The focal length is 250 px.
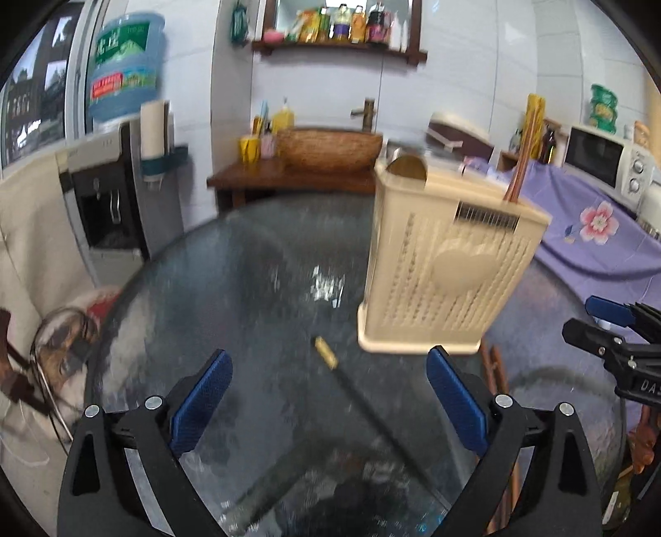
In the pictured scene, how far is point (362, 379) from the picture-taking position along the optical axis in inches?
8.05

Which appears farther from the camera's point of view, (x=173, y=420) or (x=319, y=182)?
(x=319, y=182)

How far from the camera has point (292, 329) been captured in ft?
0.809

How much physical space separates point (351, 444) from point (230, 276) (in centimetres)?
24.4

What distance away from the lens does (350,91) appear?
91.2 centimetres

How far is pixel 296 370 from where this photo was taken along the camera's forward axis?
0.208 m

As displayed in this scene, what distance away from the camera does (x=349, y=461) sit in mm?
145

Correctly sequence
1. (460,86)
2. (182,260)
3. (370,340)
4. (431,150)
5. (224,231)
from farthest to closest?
(460,86) → (431,150) → (224,231) → (182,260) → (370,340)

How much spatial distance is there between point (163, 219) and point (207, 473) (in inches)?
34.23

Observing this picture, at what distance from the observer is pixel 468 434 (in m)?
0.062

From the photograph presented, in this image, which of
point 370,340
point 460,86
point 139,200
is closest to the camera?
point 370,340

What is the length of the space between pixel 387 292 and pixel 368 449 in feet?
0.394

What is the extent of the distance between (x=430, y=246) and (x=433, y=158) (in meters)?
0.672

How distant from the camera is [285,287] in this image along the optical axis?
0.991 ft

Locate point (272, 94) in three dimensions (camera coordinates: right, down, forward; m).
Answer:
(-0.268, -0.842, 0.922)

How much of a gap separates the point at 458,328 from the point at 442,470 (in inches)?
5.04

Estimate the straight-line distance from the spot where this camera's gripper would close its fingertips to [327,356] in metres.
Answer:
0.093

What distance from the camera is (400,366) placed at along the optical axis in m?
0.217

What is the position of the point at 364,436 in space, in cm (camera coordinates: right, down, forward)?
(2.6, 11.8, 16.2)

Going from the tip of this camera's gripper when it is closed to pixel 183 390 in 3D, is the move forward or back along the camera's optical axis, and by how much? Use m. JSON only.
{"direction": "back", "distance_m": 0.059}

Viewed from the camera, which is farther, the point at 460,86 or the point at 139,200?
the point at 460,86

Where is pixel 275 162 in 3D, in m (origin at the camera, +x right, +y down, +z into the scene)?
(-0.216, -0.457, 0.917)

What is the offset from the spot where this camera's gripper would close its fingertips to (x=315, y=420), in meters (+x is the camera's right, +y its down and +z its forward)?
(-0.011, 0.074, 0.041)

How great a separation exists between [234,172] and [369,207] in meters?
0.537

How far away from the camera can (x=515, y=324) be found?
0.265 m

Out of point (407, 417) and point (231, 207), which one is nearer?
point (407, 417)

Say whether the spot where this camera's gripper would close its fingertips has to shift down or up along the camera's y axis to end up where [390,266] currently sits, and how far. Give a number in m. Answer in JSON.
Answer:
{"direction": "up", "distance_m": 0.043}
